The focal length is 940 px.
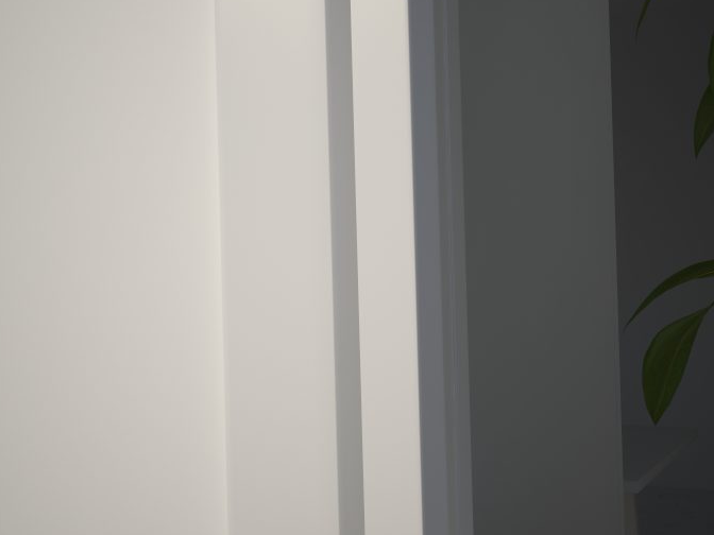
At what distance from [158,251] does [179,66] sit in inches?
2.5

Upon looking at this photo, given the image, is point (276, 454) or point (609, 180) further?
point (609, 180)

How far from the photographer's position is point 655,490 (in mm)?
4962

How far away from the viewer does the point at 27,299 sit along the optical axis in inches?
13.8

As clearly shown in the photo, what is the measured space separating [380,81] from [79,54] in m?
0.13

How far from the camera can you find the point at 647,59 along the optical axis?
517 centimetres

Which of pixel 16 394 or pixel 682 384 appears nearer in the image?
pixel 16 394

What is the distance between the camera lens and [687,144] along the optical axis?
5059 mm

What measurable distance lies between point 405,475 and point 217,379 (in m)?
0.07

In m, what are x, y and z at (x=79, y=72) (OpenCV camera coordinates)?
(-0.10, -0.07, 0.34)

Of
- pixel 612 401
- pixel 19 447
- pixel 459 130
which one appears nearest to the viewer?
pixel 459 130

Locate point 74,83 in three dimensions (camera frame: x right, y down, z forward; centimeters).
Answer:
(-10, -7, 34)

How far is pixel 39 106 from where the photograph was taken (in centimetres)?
35

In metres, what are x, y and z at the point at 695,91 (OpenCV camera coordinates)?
(1.78, -0.92, 5.05)

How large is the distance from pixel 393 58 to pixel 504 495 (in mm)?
418

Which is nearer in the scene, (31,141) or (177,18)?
(177,18)

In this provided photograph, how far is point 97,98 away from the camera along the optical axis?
1.10ft

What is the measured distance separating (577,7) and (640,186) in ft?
14.8

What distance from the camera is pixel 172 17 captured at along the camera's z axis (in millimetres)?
320

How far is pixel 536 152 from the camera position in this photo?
72 centimetres

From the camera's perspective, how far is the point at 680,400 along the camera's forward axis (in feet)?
16.5

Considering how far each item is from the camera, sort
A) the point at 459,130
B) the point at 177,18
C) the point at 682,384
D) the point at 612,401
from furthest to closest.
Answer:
the point at 682,384
the point at 612,401
the point at 177,18
the point at 459,130

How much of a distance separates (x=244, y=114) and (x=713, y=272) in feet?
0.81
